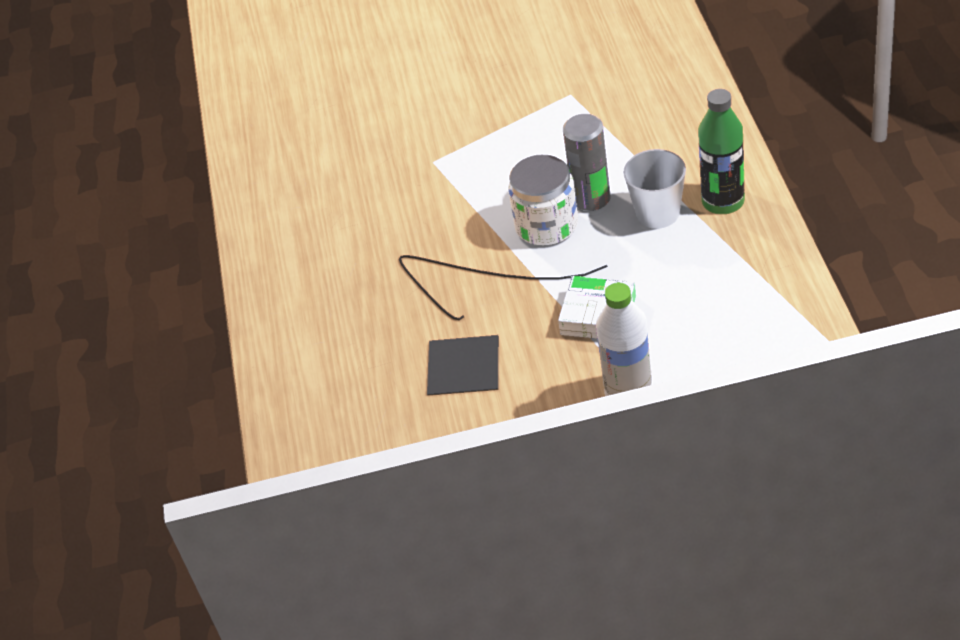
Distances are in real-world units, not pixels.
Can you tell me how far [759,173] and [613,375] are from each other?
1.448 feet

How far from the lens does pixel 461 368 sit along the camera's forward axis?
2.03 m

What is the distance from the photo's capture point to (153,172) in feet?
10.89

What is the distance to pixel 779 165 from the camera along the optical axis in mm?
3079

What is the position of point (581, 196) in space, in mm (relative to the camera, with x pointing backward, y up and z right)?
(-2170, 165, 135)

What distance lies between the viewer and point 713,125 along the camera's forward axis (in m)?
2.05

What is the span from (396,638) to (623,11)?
1.19 metres

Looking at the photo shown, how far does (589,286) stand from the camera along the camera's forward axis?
2.06m

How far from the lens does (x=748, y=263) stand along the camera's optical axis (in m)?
2.09

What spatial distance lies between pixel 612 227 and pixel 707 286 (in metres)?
0.17

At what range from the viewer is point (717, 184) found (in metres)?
2.11

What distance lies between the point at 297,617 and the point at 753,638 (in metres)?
0.52

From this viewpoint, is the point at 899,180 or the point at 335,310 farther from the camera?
the point at 899,180

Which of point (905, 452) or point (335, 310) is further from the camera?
point (335, 310)

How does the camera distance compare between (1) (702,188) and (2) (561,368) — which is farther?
(1) (702,188)

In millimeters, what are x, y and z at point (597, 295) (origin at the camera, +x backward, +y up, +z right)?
(-2048, 31, 148)

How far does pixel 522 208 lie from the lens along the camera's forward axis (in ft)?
6.93
